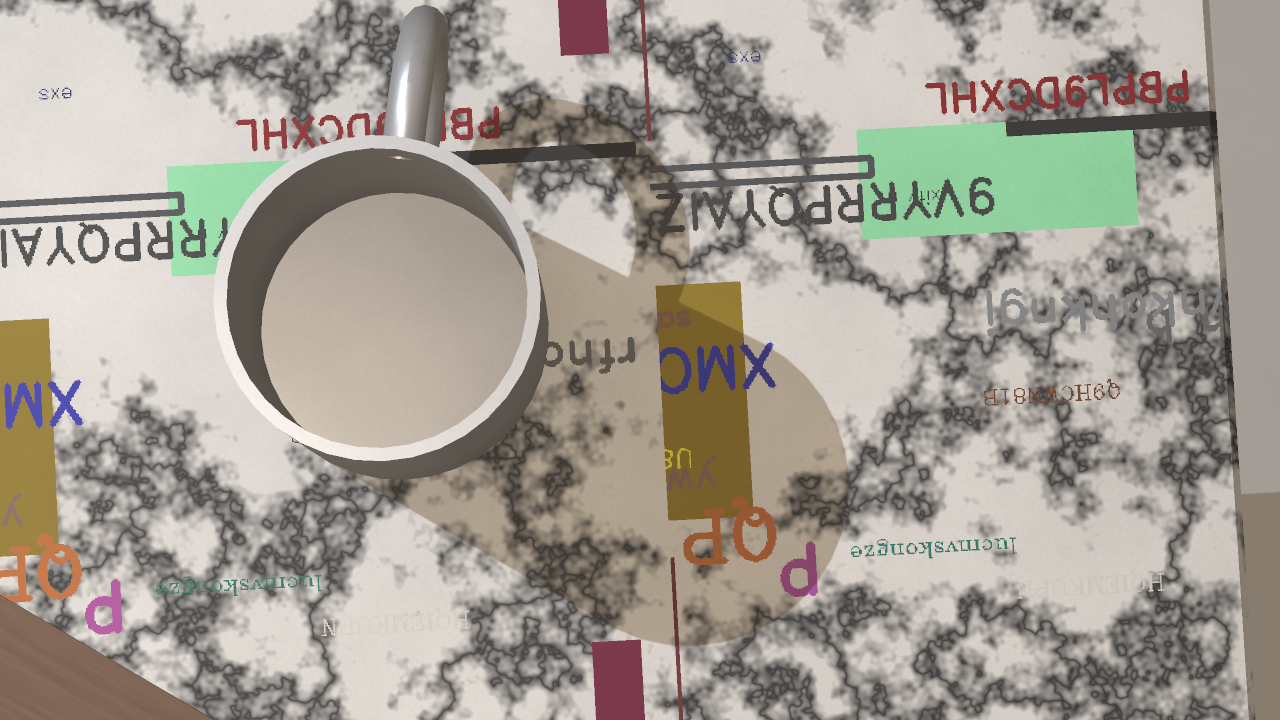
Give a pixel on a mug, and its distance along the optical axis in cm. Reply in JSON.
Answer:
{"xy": [385, 290], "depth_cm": 102.4}

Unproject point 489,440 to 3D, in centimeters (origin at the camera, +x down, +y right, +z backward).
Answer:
(2.0, -3.6, -99.9)

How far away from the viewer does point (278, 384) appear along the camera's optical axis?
3.353ft

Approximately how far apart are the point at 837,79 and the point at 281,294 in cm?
14.9

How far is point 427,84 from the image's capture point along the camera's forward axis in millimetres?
952

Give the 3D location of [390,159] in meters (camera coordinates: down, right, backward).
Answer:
(-0.047, -0.058, -0.957)

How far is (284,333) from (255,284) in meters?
0.03

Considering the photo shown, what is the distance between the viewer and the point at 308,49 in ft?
3.39

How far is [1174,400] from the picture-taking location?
1.03 meters

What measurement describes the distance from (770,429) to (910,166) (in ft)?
0.24

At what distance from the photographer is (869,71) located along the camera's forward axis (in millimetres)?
1032

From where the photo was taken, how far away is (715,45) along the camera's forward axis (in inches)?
40.66

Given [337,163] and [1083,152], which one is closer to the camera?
[337,163]

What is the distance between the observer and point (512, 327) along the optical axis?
1.02 m

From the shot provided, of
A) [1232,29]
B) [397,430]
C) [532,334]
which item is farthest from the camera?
[1232,29]

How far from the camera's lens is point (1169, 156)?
1031mm

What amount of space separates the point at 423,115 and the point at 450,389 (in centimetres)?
9.5

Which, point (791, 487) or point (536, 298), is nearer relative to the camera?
point (536, 298)
